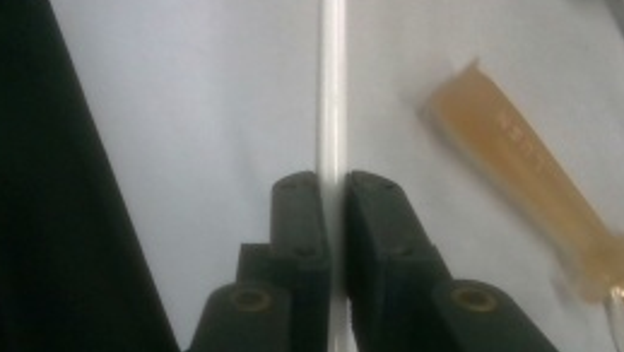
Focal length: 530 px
Which is further into the scene, the spot at (83,225) or the spot at (312,34)?
spot at (83,225)
distance from camera to the translucent amber spoon at pixel (572,239) (metres)? No need to be exact.
0.16
Give me the range from the camera to the spot at (227,109). Measure in metres. No need to be exact.
0.16
Under 0.2 meters from the camera, the spot at (169,285)?
Yes.
Could you estimate how far the spot at (430,186) is from the camera (metres)? No need to be exact.
0.17
Quick check: how far is the spot at (165,314) from the translucent amber spoon at pixel (572,239) (metres)? No need to be exact.
0.12
